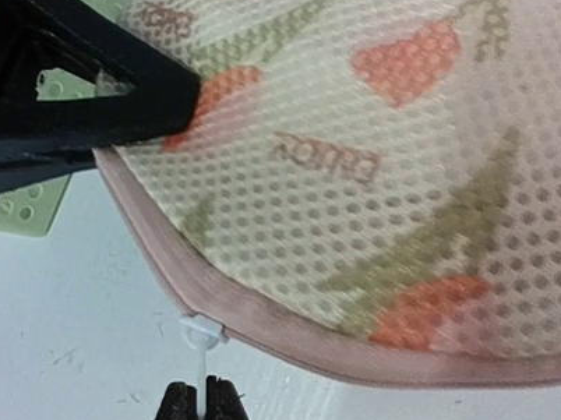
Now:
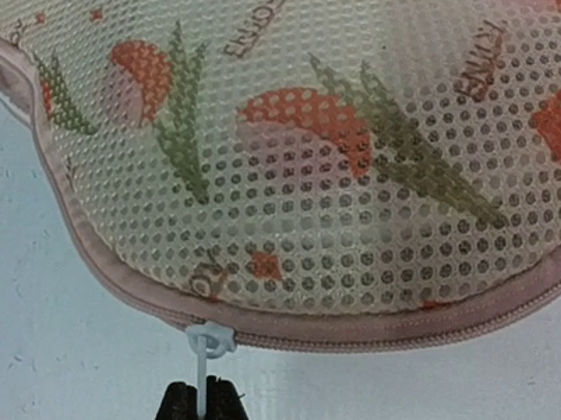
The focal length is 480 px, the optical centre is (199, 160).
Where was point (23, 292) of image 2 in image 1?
[173, 336]
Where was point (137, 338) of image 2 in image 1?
out of view
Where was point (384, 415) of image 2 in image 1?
out of view
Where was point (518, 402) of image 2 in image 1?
out of view
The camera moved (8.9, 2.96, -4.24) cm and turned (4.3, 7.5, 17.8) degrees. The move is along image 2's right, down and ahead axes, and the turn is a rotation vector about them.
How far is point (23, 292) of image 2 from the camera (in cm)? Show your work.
Match in image 1: (173, 336)
Lens distortion: too large to triangulate
Depth: about 25.3 cm
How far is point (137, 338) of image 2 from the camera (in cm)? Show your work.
Match in image 1: out of view, so can't triangulate
Depth: about 20.5 cm
